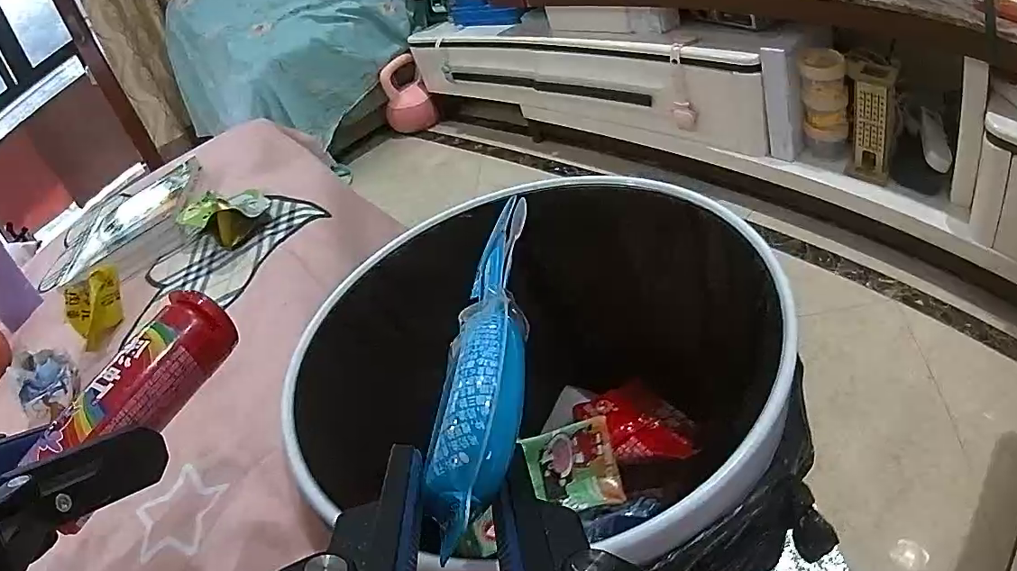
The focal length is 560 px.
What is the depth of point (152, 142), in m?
2.22
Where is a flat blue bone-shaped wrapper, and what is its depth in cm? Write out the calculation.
Location: (480, 384)
Opposite edges: (446, 372), (525, 390)
Size in the image = √((525 − 446)² + (390 − 372)²) = 81 px
True size ≈ 1.8 cm
Distance from the camera = focal length × true size ÷ size in the image = 560 × 1.8 ÷ 81 = 12.4 cm
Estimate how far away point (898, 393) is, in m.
0.59
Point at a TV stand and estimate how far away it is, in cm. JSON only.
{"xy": [664, 59], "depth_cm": 92.0}
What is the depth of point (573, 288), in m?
0.30
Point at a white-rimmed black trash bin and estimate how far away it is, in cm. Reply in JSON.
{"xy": [786, 384], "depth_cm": 14.1}
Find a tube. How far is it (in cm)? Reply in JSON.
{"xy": [151, 375], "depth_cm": 14.9}
